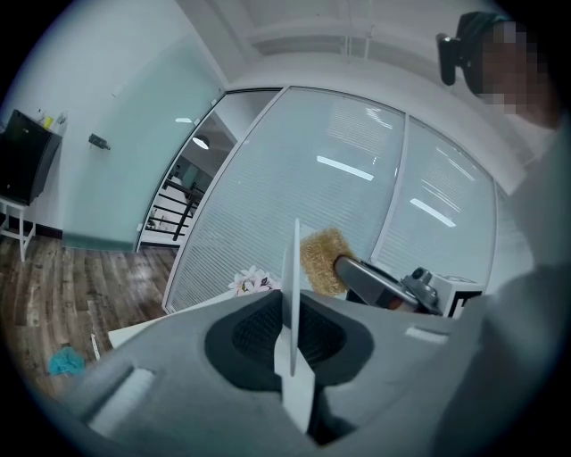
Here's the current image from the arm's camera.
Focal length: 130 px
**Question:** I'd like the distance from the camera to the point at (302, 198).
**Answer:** ~0.744 m.

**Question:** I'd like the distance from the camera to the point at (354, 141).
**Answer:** ~0.739 m.

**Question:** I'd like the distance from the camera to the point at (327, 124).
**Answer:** ~0.805 m.

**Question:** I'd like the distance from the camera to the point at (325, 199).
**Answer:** ~0.715 m.

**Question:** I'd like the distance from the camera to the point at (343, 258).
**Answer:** ~0.154 m.

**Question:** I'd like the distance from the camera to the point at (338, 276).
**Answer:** ~0.155 m.

